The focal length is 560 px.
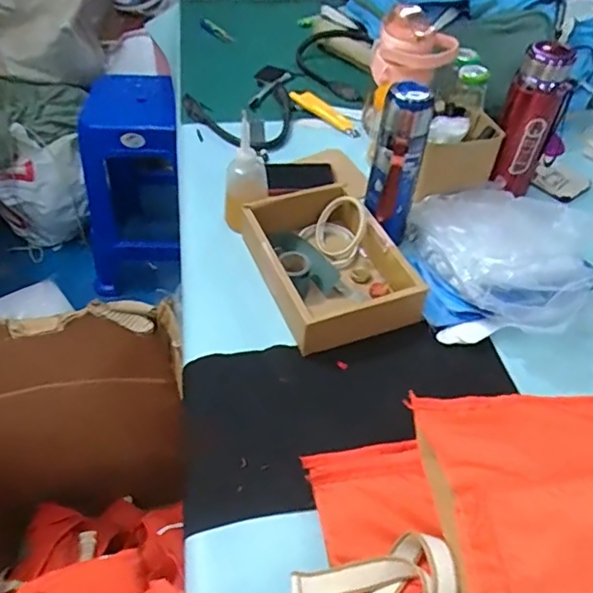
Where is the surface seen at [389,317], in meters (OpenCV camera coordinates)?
(0.115, 0.026, 0.694)

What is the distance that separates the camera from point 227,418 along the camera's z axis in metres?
0.699

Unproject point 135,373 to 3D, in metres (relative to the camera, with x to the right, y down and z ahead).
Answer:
(-0.263, 0.126, 0.912)

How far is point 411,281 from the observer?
0.723 meters

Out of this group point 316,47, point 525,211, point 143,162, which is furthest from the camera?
point 143,162

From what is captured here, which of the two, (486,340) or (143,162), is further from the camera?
(143,162)

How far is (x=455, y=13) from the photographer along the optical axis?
1.059 metres

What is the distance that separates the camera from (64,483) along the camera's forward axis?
1.095m

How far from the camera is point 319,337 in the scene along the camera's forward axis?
669mm

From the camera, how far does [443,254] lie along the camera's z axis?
738mm

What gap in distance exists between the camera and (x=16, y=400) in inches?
35.20

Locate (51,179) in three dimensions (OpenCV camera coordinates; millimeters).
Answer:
(-673, -320, 1545)

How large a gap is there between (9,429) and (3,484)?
16.6cm

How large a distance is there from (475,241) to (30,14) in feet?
4.324

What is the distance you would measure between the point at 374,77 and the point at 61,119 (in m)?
1.005

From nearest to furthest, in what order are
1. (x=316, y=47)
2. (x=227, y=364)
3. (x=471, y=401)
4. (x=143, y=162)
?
(x=471, y=401)
(x=227, y=364)
(x=316, y=47)
(x=143, y=162)

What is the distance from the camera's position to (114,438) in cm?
104.9

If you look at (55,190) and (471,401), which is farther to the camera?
(55,190)

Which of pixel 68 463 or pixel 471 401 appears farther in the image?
pixel 68 463

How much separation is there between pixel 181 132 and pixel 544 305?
672 mm

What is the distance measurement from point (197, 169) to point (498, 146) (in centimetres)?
49.5

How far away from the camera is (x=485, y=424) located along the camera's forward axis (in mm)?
519

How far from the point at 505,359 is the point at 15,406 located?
750mm
